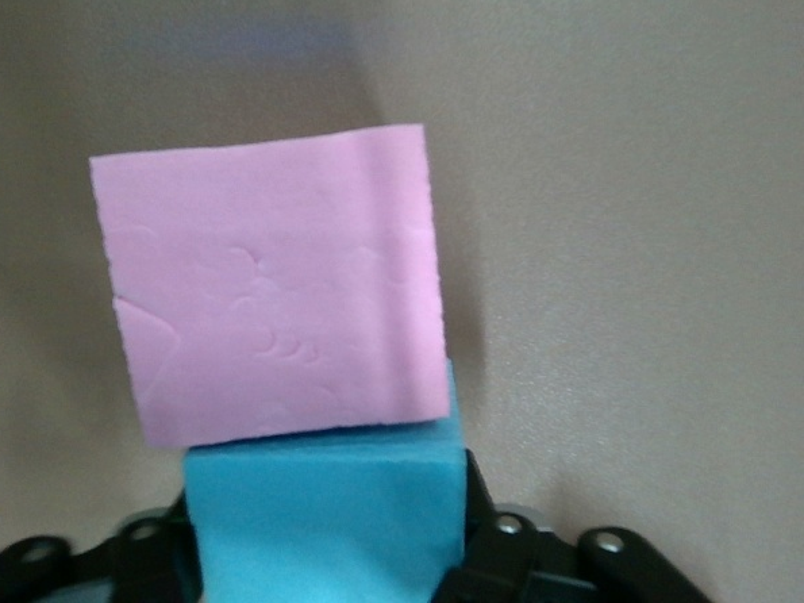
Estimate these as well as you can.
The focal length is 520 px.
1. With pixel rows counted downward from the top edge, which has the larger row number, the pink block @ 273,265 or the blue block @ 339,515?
the blue block
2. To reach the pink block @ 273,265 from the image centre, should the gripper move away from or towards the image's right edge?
away from
